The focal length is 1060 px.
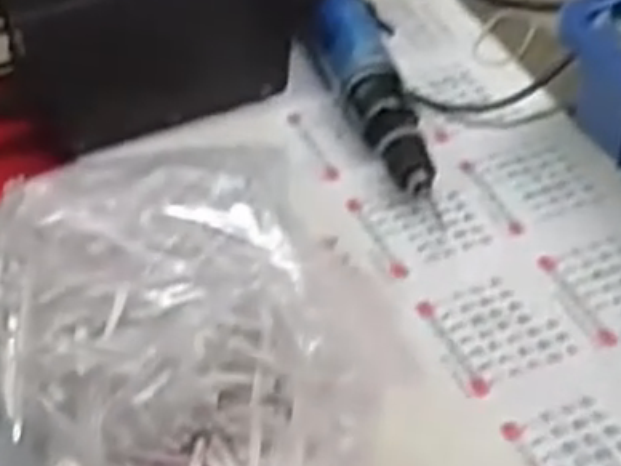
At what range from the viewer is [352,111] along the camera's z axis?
615 millimetres

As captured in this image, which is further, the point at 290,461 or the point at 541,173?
the point at 541,173

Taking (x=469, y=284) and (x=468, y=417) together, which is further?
(x=469, y=284)

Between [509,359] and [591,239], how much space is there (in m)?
0.096

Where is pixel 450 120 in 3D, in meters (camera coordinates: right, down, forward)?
(0.083, -0.067, 0.632)

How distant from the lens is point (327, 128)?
63.7 cm

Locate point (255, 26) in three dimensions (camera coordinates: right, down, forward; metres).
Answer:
(-0.033, -0.122, 0.624)

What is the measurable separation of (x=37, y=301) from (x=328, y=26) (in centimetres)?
27.4

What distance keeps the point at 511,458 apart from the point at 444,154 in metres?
0.202

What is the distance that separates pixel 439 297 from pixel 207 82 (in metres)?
0.199

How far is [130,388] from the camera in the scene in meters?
0.459

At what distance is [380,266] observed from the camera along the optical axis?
0.551 m

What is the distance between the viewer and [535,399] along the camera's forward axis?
0.493 m

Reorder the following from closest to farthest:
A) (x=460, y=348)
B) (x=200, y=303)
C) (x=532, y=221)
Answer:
(x=200, y=303), (x=460, y=348), (x=532, y=221)

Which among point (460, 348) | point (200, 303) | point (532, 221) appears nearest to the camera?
point (200, 303)

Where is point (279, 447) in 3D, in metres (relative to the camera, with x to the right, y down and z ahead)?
(-0.014, 0.094, 0.464)

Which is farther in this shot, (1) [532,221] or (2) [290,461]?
(1) [532,221]

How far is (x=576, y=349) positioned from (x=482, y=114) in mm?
181

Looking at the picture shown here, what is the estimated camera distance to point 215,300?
45.9 cm

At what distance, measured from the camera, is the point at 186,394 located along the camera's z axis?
0.466 metres

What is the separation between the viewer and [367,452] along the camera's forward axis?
468 mm

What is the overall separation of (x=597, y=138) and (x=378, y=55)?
134mm

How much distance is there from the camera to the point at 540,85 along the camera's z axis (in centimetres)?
63.5
